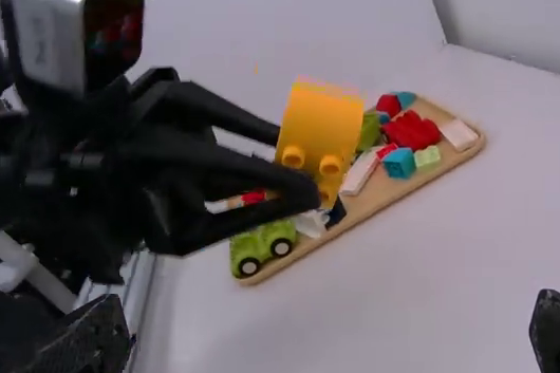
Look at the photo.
required fingertip move to reach the block at (320,131) - Left: 0 centimeters, up: 1 centimeter, forward: 9 centimeters
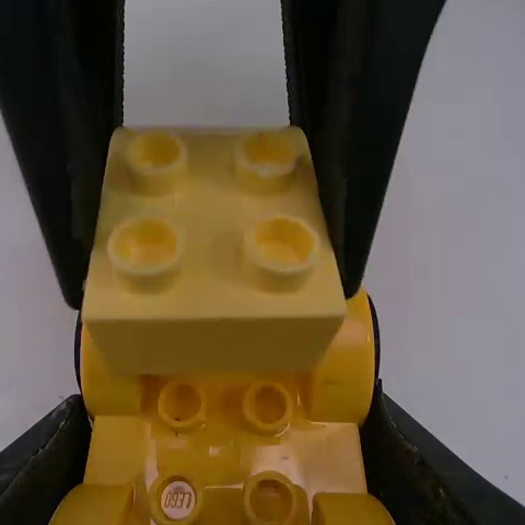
required fingertip move to reach the pale yellow two-by-two block at (213,240) - Left: 0 centimeters, up: 5 centimeters, back: 1 centimeter
